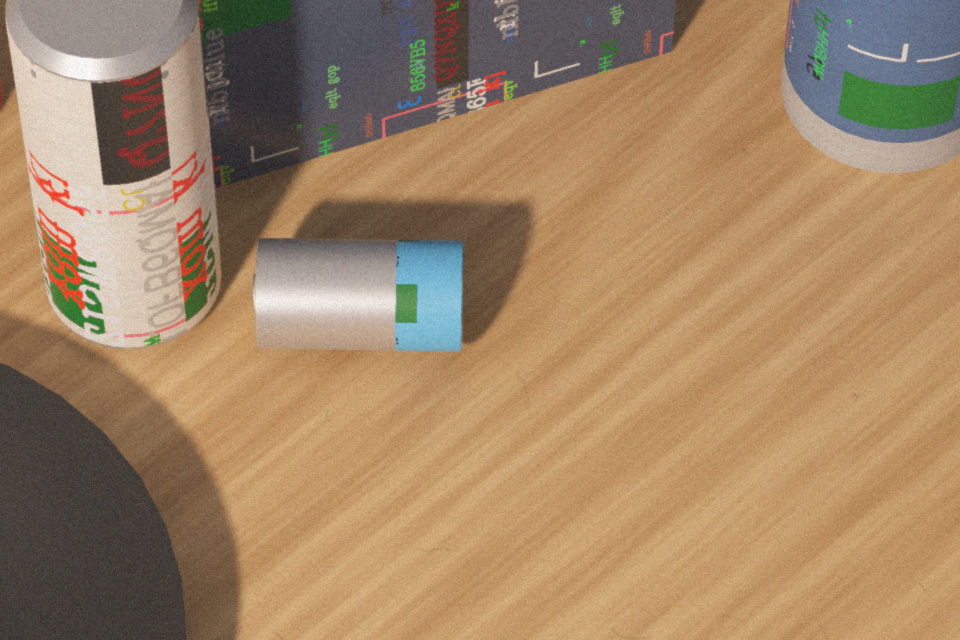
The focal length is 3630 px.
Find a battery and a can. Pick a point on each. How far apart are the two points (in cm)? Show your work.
Battery: at (358, 294), depth ≈ 106.4 cm
Can: at (119, 163), depth ≈ 101.1 cm
Offset in the image plane ≈ 7.4 cm
Depth offset = 106.4 - 101.1 = 5.3 cm
Distance = √(offset in the image plane² + depth offset²) = √(7.4² + 5.3²) = 9.1 cm
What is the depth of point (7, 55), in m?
1.155
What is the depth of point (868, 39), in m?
1.082
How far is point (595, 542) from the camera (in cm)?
105.0
